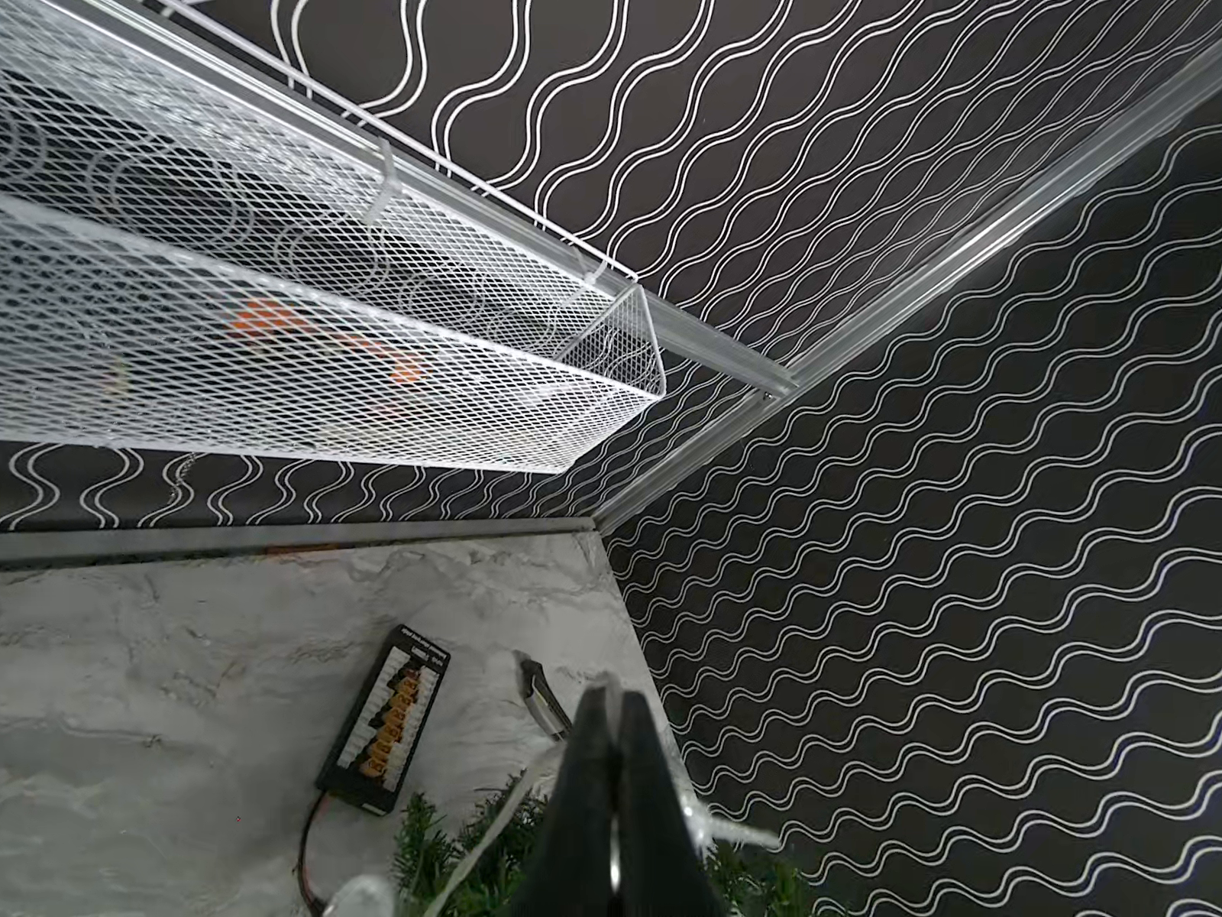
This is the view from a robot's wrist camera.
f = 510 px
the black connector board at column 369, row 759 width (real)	6.9 centimetres
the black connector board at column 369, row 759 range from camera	45.7 centimetres
